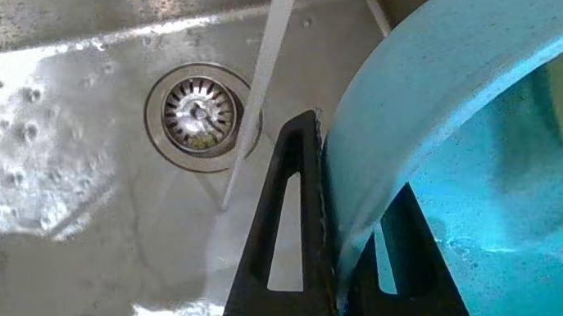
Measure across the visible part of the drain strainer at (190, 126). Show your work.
Real size ≈ 10.9 cm
Endpoints: (182, 167), (204, 64)
Size in the image = √((204 − 182)² + (167 − 64)²) = 105 px
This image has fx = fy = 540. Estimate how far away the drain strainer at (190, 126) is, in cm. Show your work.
Distance = focal length × real size / size in the image = 540 × 10.9 / 105 = 56.1 cm
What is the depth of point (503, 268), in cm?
18.2
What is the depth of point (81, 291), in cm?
45.6
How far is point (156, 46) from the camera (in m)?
0.534
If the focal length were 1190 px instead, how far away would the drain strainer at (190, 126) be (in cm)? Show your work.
Distance = focal length × real size / size in the image = 1190 × 10.9 / 105 = 123.5 cm
